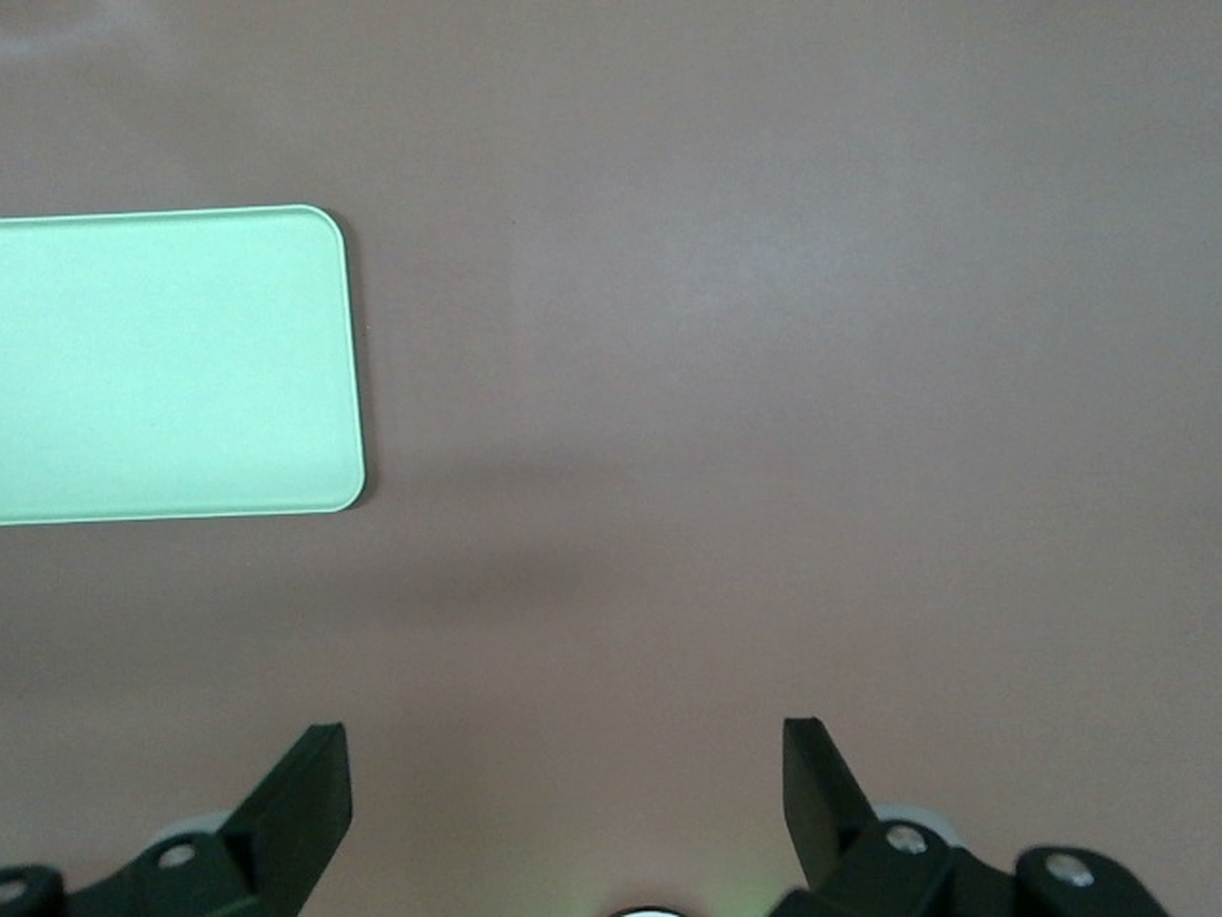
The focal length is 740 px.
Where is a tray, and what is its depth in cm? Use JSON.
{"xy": [180, 367], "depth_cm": 65.0}
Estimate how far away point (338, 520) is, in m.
0.673
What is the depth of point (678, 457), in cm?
65.6
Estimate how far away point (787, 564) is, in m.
0.669
